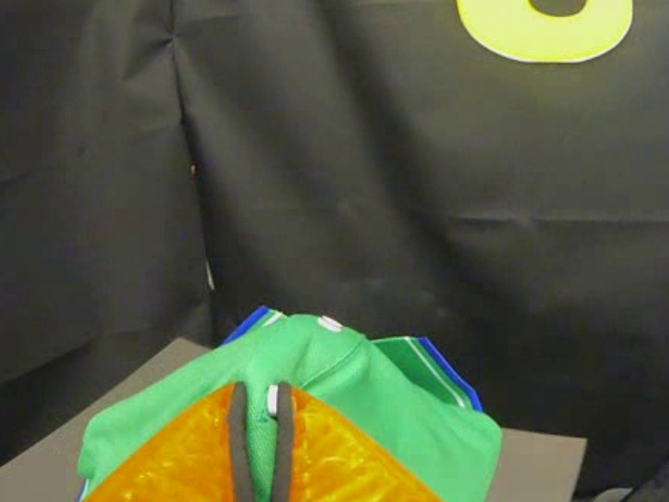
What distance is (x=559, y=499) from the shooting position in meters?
0.277

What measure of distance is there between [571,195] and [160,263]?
706 mm

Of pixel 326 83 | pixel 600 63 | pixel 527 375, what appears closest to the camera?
pixel 600 63

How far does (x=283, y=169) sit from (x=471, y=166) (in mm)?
323

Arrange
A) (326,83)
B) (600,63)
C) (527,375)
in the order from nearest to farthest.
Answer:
(600,63) → (326,83) → (527,375)

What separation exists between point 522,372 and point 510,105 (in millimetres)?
553

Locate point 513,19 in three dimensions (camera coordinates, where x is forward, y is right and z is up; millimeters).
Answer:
(648, 282, 387)

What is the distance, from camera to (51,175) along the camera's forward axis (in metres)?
0.656

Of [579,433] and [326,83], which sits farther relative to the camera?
[579,433]

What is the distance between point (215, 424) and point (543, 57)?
748 millimetres

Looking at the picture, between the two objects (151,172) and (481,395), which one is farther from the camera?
(481,395)

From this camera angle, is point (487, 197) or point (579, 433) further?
point (579, 433)

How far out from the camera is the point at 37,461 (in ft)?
0.986

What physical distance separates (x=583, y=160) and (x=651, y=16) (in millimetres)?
287

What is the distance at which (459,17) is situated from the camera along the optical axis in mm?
671

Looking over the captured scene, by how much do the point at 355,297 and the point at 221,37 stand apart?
1.924ft

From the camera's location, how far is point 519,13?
2.104ft

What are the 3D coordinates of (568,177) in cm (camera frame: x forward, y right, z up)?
(72.2, 37.0, 12.1)

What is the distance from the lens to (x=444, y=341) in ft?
3.028

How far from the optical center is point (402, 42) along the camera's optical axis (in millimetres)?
710

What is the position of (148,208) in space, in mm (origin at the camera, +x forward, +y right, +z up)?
(806, -314, 79)

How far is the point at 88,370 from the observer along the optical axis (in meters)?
0.788

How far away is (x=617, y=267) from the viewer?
74.5 centimetres
